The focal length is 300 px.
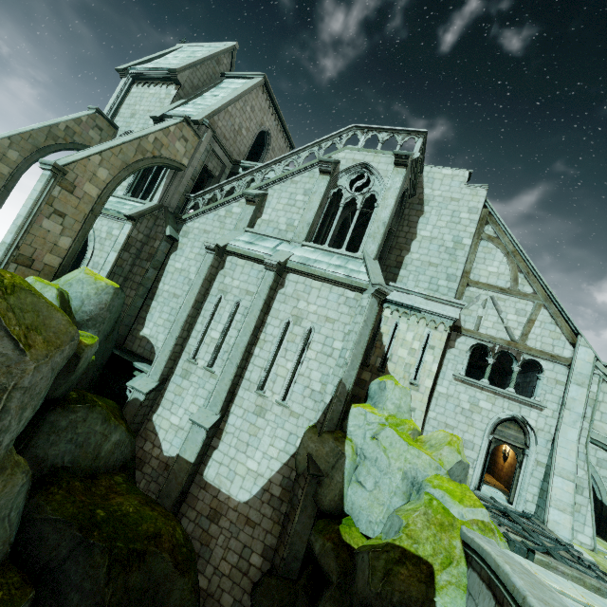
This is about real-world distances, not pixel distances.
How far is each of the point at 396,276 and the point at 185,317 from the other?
995 centimetres

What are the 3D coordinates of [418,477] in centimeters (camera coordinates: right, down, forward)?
(308, 465, 812)

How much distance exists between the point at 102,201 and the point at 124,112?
421 inches

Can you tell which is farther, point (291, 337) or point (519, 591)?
point (291, 337)

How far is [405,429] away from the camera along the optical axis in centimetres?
959

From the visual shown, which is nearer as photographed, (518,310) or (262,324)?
(262,324)

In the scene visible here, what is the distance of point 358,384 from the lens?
13594 mm

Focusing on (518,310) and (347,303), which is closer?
(347,303)

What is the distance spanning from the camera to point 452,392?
526 inches

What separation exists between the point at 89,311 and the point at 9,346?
637 centimetres

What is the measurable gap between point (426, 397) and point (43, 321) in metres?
13.0

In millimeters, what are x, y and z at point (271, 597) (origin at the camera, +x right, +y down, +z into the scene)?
(-842, 7775, 8039)

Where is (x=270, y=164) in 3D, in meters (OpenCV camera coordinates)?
(-1.68, -7.15, 15.62)

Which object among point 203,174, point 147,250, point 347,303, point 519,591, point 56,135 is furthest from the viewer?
point 203,174

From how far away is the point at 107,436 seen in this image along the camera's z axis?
9930 mm

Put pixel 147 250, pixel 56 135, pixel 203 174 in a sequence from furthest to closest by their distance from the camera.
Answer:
1. pixel 203 174
2. pixel 56 135
3. pixel 147 250

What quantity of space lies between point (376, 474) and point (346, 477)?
41.7 inches

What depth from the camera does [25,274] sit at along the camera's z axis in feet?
37.7

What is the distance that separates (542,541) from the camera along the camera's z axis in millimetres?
9008

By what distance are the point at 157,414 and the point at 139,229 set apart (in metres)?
9.05

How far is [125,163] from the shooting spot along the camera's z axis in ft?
44.7

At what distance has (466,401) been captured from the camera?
13109 millimetres

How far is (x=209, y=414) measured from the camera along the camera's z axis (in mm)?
11078
